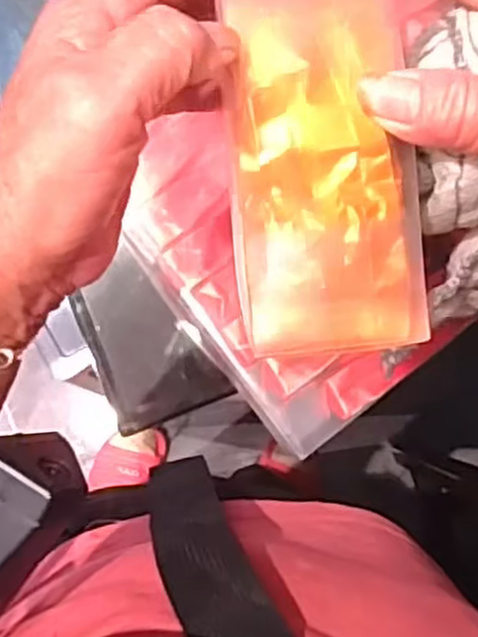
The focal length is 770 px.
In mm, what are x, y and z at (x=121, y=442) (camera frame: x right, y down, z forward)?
(-170, 179, 1129)

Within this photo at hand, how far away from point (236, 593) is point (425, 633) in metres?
0.074

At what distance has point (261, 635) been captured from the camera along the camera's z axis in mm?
261

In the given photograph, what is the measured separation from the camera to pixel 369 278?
10.09 inches

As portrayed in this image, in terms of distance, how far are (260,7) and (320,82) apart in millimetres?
30

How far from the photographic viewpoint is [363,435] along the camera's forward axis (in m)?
1.197

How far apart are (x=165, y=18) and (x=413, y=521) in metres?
1.071

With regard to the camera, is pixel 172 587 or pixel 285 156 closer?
pixel 285 156

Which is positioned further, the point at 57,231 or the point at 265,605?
the point at 265,605

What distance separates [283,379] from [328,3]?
235 mm

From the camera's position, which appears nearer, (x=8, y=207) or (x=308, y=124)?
(x=8, y=207)

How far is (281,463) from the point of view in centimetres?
115.1

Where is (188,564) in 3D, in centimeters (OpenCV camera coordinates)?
(-1.9, 9.2, 29.2)

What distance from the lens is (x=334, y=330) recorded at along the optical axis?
26.9 cm

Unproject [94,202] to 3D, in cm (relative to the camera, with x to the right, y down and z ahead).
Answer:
(-4.0, -3.2, 21.5)

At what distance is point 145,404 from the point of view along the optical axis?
49.3 cm

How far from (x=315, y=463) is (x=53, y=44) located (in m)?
1.035

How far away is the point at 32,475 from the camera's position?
232mm

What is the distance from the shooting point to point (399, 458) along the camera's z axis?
1.175 m

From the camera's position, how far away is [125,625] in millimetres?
278

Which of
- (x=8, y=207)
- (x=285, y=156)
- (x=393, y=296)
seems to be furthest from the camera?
(x=393, y=296)

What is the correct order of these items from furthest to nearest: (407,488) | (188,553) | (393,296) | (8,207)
1. (407,488)
2. (188,553)
3. (393,296)
4. (8,207)

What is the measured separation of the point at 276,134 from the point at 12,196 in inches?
3.31
